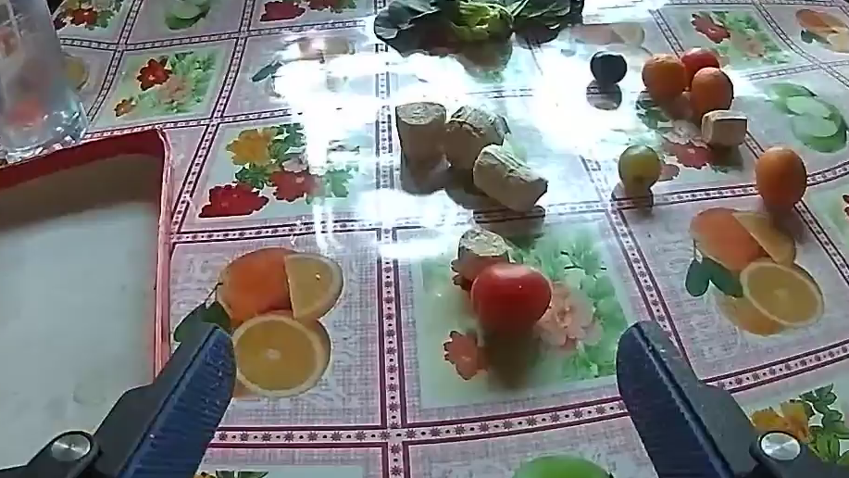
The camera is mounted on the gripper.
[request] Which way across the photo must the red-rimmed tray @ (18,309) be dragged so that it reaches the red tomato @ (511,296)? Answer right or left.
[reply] Right
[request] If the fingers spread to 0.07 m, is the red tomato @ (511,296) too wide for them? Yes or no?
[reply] No
